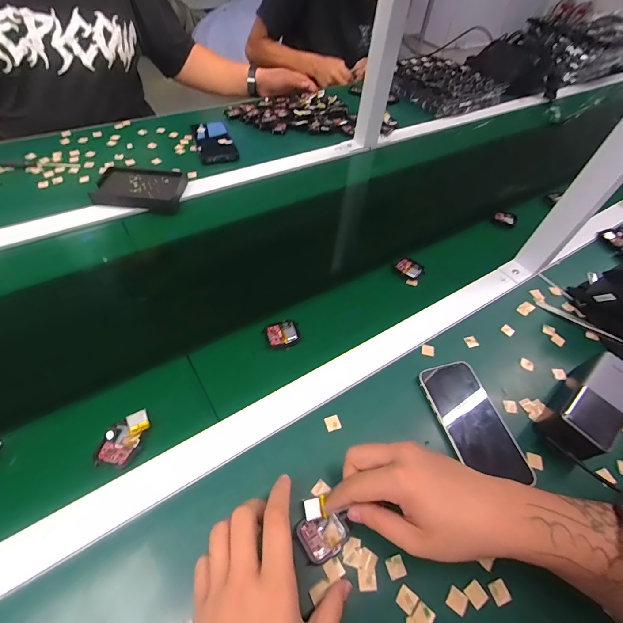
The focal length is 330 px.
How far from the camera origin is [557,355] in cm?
45.1

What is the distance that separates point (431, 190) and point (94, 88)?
2.560 ft

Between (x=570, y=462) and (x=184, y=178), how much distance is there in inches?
27.66

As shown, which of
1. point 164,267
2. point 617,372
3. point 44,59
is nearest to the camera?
point 617,372

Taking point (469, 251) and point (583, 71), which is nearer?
point (469, 251)

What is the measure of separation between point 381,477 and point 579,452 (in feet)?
0.812

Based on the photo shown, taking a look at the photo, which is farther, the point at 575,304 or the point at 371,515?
the point at 575,304

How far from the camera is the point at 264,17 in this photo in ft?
3.513

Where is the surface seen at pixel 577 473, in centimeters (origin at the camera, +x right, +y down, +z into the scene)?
(27.9, 17.0, 34.9)

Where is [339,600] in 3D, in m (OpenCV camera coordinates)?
(0.022, 0.232, 0.266)

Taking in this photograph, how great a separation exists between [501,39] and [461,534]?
1.518m

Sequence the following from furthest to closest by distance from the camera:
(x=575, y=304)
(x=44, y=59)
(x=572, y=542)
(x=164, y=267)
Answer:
(x=164, y=267)
(x=44, y=59)
(x=575, y=304)
(x=572, y=542)

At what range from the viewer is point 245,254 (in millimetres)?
1073

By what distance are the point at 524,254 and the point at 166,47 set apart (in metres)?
0.972

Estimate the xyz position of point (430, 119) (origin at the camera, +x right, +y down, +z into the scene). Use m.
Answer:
(0.335, -0.540, 0.934)

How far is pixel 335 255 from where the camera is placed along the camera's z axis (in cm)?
100.8

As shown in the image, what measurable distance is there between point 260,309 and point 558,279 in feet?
2.626

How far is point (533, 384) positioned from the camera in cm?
42.1

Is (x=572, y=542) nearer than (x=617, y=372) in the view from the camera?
Yes

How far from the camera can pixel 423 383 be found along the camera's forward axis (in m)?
0.397

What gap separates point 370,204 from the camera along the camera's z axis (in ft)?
2.777

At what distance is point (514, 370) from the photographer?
43.5 centimetres

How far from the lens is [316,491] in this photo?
12.82 inches
